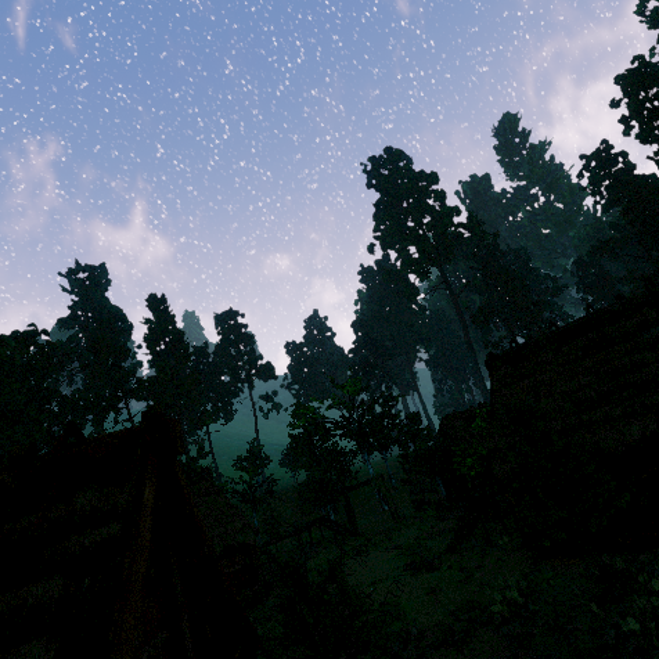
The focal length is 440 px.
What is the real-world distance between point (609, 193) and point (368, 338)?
43.1m

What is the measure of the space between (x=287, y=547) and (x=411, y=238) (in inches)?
1984

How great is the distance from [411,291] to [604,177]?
3372cm

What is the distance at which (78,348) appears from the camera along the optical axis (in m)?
64.8

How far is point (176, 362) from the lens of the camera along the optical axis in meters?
66.5

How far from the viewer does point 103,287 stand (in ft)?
243

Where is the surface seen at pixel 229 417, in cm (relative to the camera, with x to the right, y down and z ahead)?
(-1584, 1373, 6990)

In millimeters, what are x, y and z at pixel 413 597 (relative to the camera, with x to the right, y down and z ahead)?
(3345, 10752, 18547)

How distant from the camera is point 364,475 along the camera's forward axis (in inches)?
2544

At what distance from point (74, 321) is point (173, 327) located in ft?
51.5

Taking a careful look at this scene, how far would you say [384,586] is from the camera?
20441mm

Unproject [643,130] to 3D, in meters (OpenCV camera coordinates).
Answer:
(44.07, -28.03, 62.59)

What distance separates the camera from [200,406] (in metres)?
68.0

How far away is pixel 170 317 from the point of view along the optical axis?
67.1m

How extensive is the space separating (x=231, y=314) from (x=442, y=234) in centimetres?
3773

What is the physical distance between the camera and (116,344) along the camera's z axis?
6413 cm

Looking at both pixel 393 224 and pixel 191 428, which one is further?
pixel 393 224

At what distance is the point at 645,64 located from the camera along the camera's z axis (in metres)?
61.1

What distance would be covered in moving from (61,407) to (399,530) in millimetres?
41377
